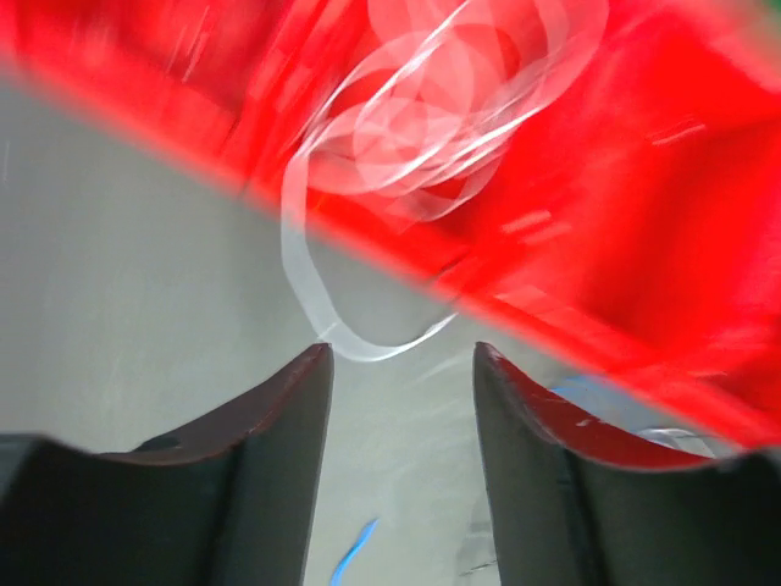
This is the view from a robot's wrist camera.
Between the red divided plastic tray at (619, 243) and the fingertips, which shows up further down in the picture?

The fingertips

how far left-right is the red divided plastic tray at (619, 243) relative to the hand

Right by 14.5 cm

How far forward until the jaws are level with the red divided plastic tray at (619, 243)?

Approx. 14.9 cm

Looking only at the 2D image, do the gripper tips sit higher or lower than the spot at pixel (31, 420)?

Higher

